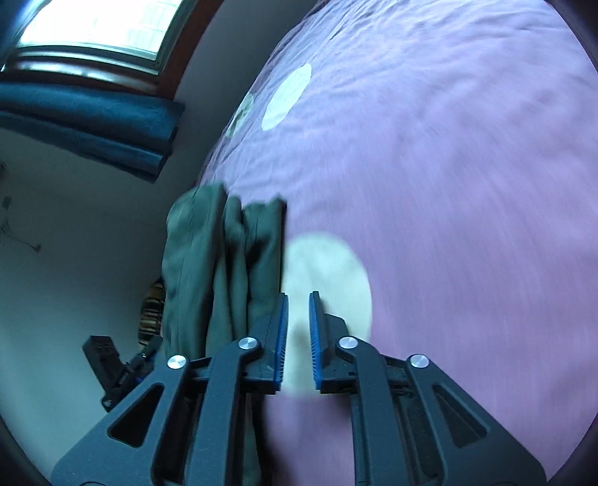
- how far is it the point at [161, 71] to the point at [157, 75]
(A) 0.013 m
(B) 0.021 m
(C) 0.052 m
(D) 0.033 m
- D
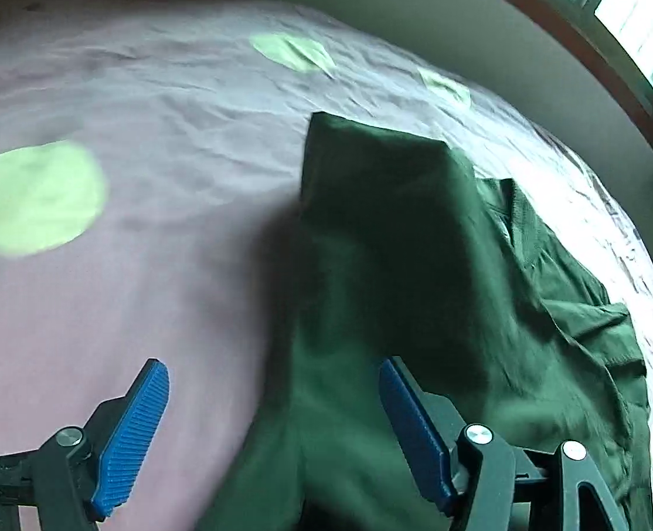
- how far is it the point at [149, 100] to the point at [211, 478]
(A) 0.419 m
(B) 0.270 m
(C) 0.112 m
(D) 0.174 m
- B
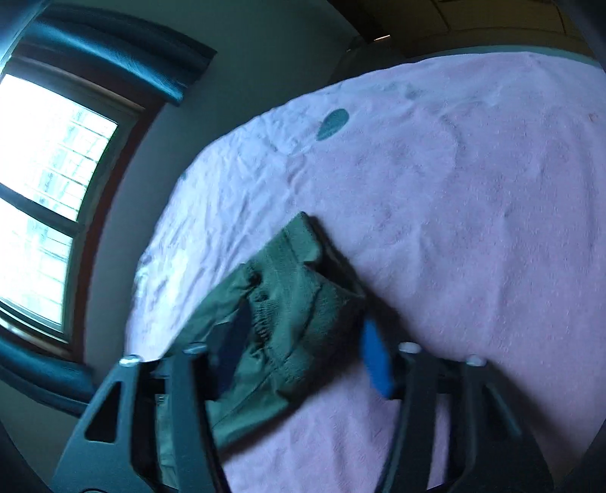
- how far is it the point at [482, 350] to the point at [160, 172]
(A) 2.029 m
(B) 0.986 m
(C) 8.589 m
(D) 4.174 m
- B
